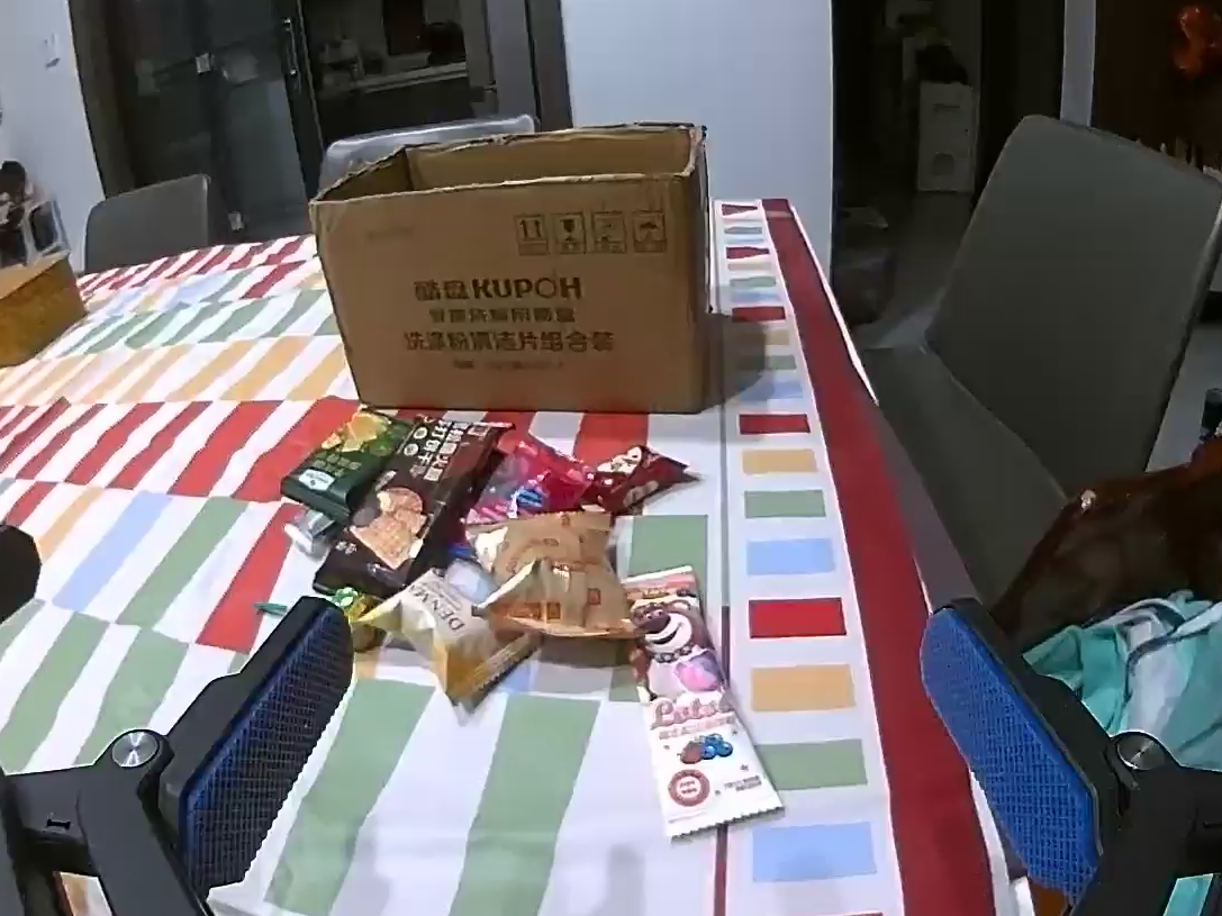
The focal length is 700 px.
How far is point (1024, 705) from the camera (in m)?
0.073
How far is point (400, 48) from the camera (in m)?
3.450
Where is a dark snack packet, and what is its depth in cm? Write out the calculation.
Location: (624, 481)
Edge pixels: (585, 503), (670, 458)
Apparent size = sqrt((670 - 585)^2 + (503 - 458)^2) = 96 px
Real size: about 5.0 cm
Distance from the camera = focal length * real size / apparent size = 700 * 5.0 / 96 = 36.5 cm
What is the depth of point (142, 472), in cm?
40.2
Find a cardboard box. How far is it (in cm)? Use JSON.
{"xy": [530, 273], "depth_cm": 37.7}
